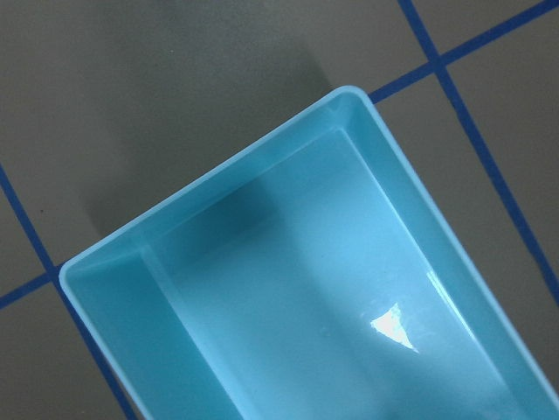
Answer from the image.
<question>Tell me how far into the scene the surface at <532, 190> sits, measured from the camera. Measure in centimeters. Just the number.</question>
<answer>33.5</answer>
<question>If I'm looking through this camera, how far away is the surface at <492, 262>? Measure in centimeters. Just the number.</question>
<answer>34.3</answer>
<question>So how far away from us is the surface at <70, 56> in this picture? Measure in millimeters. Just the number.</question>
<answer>364</answer>
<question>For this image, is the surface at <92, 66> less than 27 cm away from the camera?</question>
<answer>No.</answer>
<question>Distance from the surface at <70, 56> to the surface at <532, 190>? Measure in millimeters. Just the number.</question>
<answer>420</answer>
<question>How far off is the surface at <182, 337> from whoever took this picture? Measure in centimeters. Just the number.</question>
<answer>35.3</answer>
